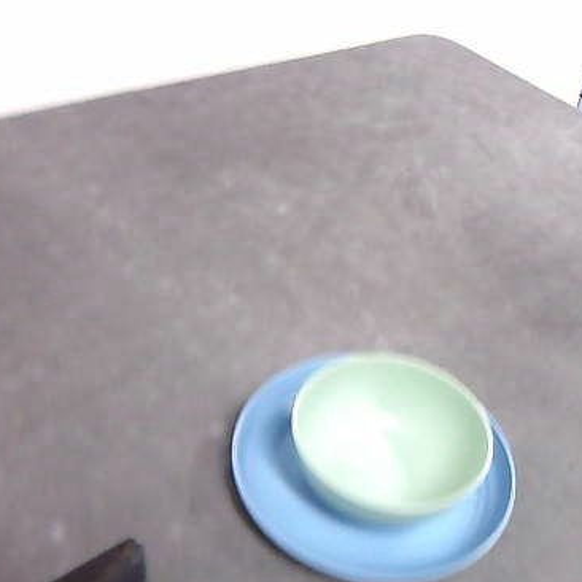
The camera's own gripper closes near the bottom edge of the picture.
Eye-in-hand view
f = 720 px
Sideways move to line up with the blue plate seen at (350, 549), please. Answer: Left 1.3 in
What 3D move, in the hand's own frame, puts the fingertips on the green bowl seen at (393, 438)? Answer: Left 0.2 in, down 6.3 in, forward 15.5 in
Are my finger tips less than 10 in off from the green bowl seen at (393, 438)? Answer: No
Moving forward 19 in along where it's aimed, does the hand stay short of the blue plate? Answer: No
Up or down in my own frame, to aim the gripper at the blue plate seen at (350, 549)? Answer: Down
